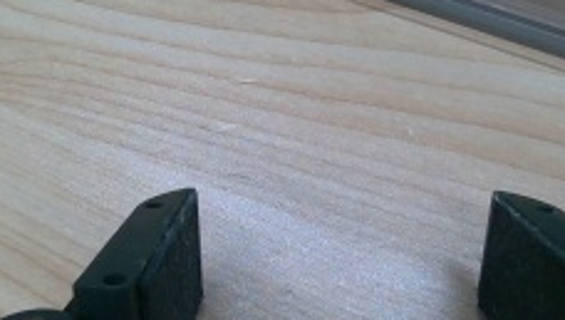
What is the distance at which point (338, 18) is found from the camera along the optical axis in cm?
14.9

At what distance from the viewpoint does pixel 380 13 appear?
14.9 cm

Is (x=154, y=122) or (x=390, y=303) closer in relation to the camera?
(x=390, y=303)

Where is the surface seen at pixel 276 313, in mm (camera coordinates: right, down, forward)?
(-1, 30, 102)

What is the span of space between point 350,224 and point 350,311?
0.063ft

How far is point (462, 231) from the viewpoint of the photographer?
11.1 cm

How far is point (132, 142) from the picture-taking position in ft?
0.42

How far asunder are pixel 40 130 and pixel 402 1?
9.9cm

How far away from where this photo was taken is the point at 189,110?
0.13 m

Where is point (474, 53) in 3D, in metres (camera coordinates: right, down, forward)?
(0.049, -0.027, 0.140)

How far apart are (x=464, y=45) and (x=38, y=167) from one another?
0.356ft

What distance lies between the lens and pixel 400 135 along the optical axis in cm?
12.6

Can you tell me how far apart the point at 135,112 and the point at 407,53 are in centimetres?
7.0

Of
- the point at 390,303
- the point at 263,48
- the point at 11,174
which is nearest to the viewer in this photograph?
the point at 390,303

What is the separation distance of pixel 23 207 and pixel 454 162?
0.313 feet

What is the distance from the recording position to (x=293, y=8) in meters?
0.15

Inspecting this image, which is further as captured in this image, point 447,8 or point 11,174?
point 447,8

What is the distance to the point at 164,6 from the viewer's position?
0.502 ft

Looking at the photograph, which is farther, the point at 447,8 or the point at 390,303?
the point at 447,8

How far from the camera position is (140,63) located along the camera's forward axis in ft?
0.46

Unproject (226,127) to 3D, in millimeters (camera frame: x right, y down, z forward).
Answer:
(-13, -7, 128)

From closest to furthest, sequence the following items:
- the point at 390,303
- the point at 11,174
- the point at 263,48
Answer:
the point at 390,303
the point at 11,174
the point at 263,48

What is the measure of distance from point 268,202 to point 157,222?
0.134 ft
